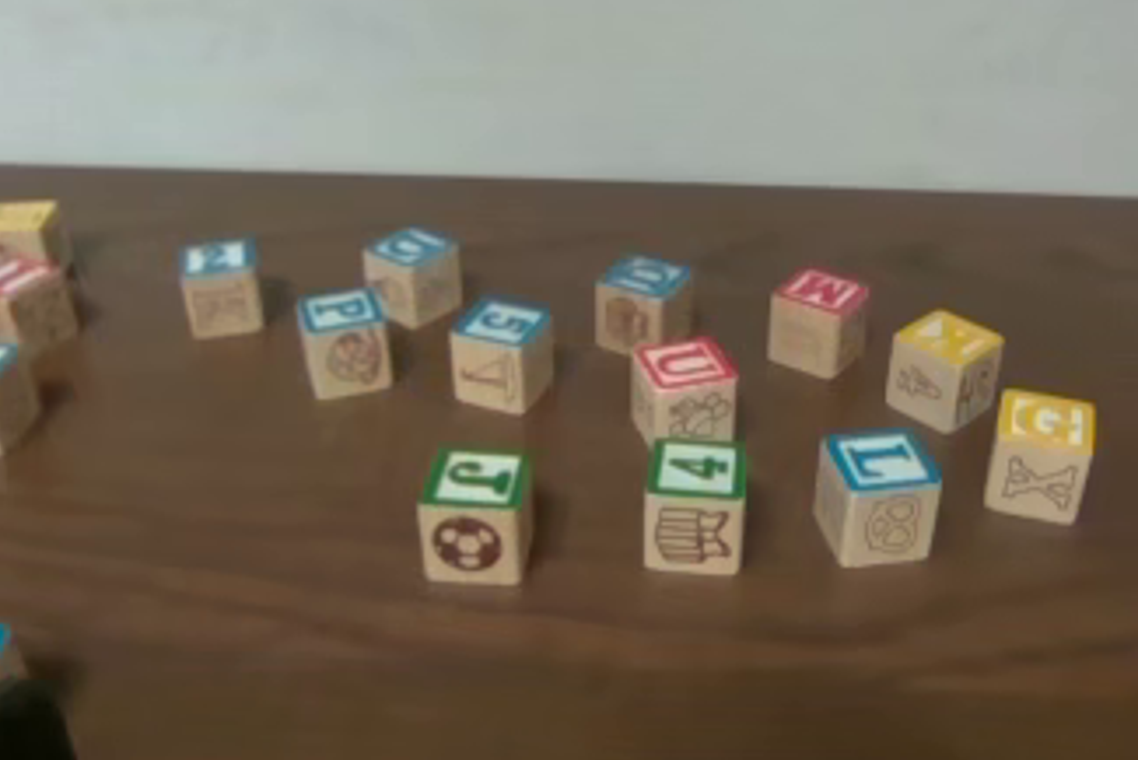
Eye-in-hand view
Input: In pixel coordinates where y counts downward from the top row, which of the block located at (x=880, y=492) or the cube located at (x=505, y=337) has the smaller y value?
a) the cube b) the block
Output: a) the cube
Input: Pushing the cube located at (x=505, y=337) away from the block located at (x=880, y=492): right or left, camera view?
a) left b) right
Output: a) left
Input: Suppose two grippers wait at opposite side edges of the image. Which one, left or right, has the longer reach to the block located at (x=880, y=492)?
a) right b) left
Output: b) left
